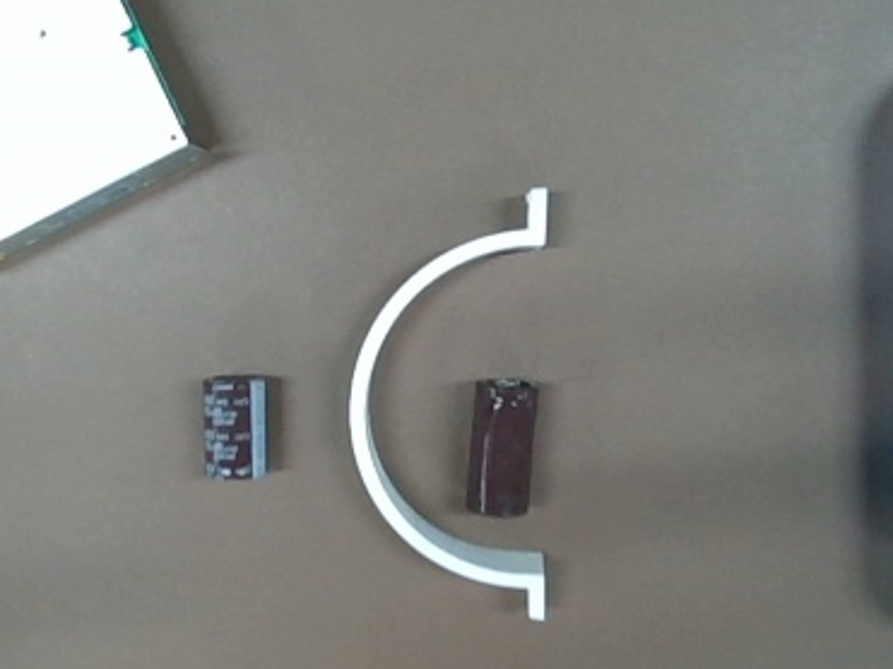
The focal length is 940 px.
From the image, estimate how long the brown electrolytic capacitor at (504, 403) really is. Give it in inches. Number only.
2.5
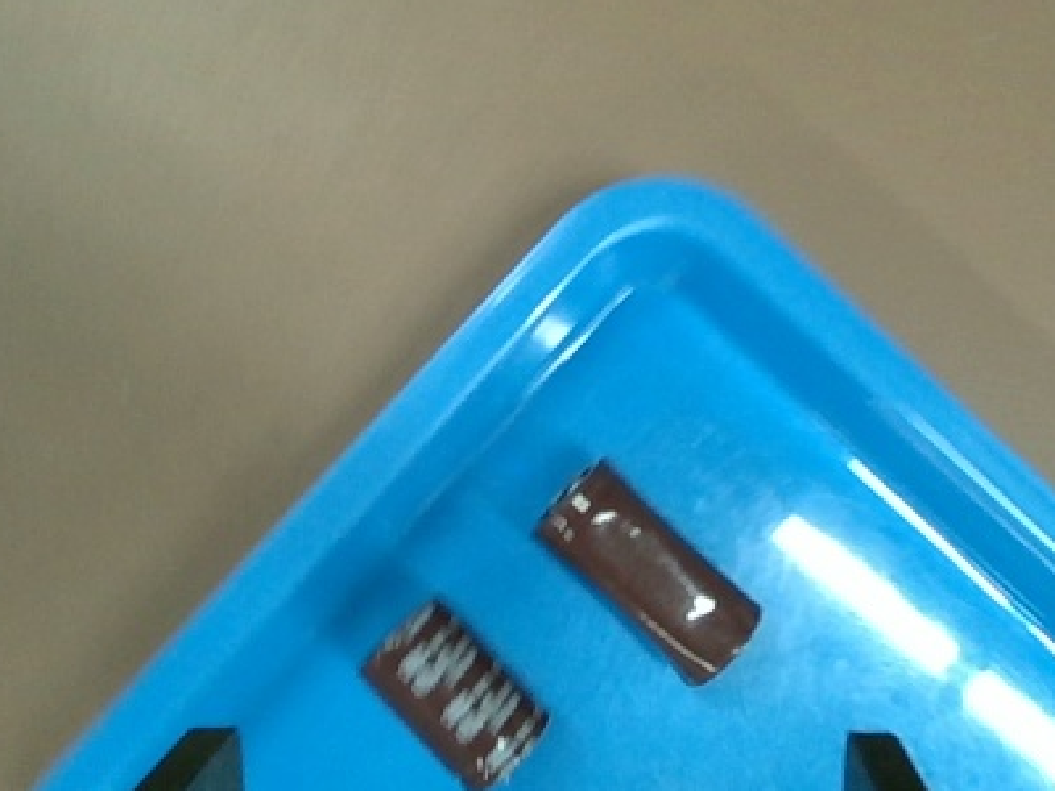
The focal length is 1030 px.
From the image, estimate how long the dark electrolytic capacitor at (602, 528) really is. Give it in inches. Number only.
2.4
